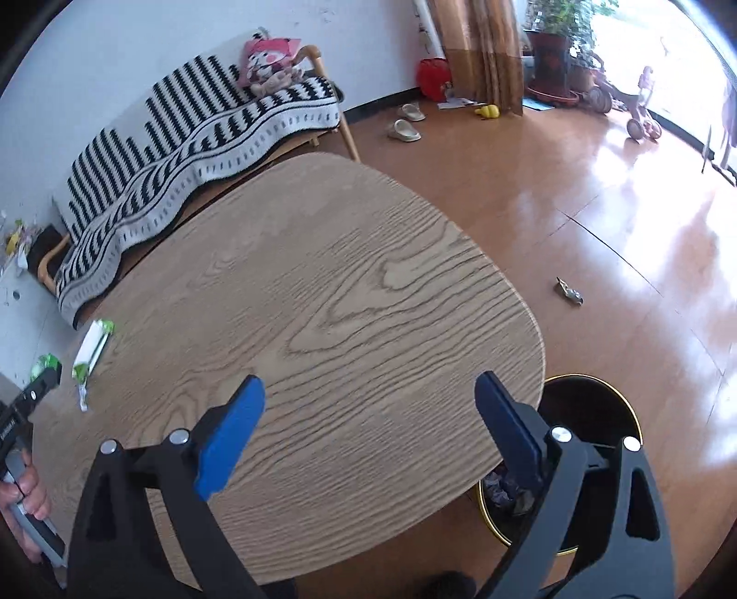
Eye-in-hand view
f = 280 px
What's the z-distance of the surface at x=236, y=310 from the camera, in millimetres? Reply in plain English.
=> In camera coordinates, the surface at x=236, y=310 has a depth of 246 millimetres.
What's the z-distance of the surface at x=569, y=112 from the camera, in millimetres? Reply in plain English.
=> In camera coordinates, the surface at x=569, y=112 has a depth of 1240 millimetres.
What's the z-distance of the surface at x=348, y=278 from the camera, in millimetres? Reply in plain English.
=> In camera coordinates, the surface at x=348, y=278 has a depth of 231 millimetres.
